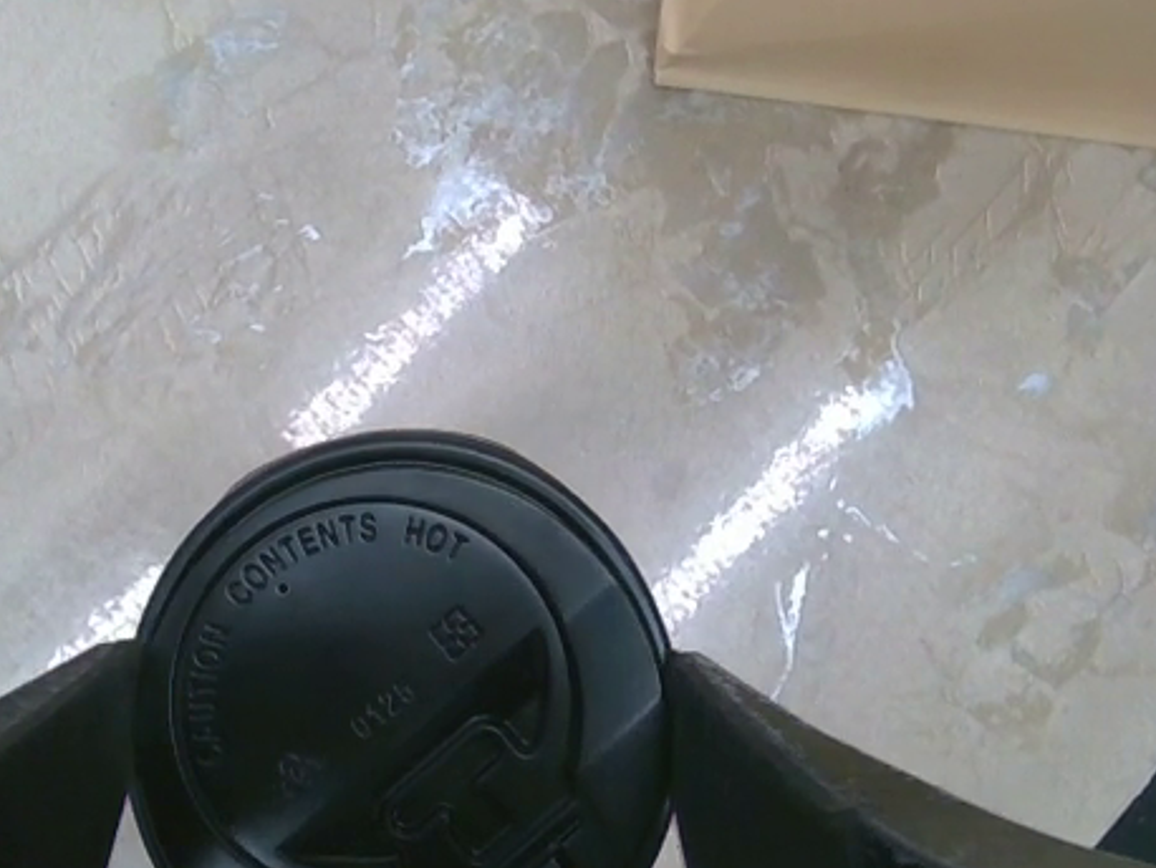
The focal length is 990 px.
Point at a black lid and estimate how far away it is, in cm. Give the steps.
Position in the image: (400, 735)
Edges: (137, 725), (662, 725)
Size in the image = 662 - 137 = 525 px
True size ≈ 7.4 cm
Distance = focal length * true size / size in the image = 990 * 7.4 / 525 = 14.0 cm
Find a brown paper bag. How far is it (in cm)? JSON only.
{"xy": [1079, 16], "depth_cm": 22.9}
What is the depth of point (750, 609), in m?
0.28
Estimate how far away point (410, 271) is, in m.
0.28
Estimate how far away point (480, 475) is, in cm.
13.8
